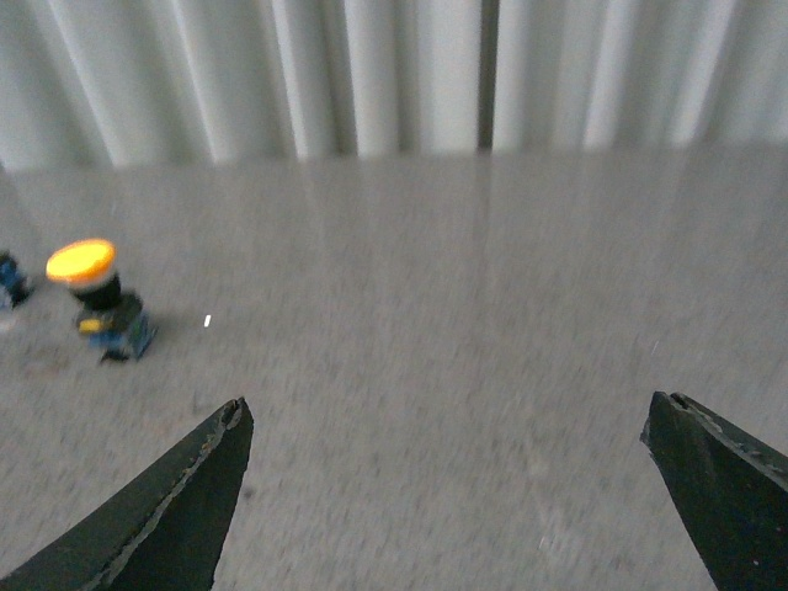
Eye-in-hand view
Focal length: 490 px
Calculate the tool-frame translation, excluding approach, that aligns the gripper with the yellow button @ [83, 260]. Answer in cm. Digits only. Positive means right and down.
(-19.4, 5.4)
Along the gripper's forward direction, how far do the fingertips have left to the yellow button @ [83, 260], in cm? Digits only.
18.7
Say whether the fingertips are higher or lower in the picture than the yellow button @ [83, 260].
lower
